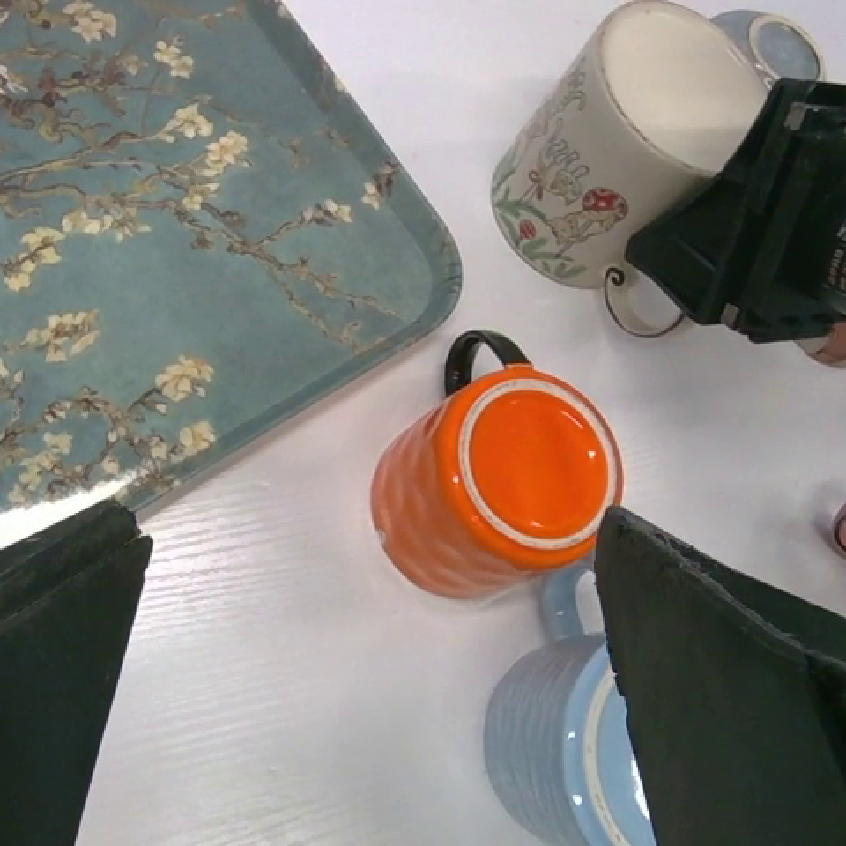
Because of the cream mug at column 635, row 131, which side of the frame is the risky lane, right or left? right
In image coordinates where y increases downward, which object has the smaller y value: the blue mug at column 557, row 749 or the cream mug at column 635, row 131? the cream mug
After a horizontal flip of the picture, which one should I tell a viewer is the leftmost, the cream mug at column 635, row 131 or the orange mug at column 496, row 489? the cream mug
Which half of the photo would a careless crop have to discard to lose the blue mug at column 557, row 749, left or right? right
